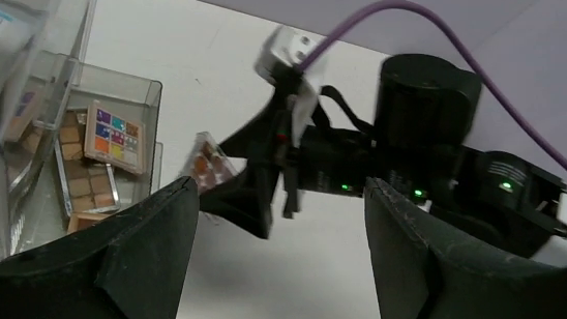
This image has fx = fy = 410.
> Swiping the square glitter eyeshadow palette at (114,139) away from the gripper: left or right, from the camera's view?
Left.
> A horizontal line sweeps up the photo from the bottom edge. Which of the square glitter eyeshadow palette at (114,139) or the nine-pan palette at (89,189) does it touch first?
The nine-pan palette.
> Hit the square glitter eyeshadow palette at (114,139) sideways toward the nearest side edge of the frame. Which way is that, left or right?
Left.
